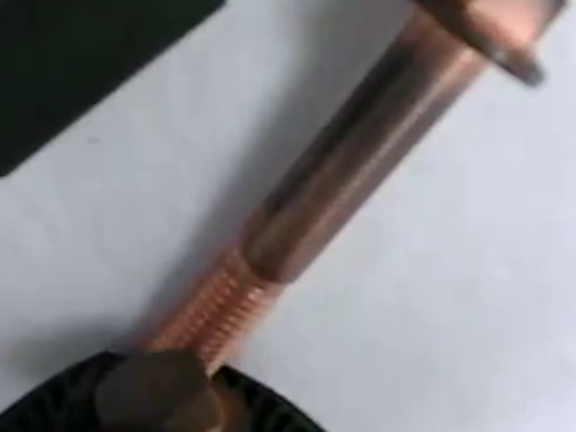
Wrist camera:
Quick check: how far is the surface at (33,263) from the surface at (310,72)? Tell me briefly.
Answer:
Straight line: 4.5 centimetres.
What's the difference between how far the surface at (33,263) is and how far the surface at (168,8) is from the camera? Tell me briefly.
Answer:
Around 2.3 centimetres deeper.
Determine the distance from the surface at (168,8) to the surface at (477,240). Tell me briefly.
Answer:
Best guess: 5.4 centimetres.
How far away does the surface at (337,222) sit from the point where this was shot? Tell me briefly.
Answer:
About 10.5 centimetres from the camera.
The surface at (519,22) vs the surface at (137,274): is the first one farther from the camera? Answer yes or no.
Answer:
no
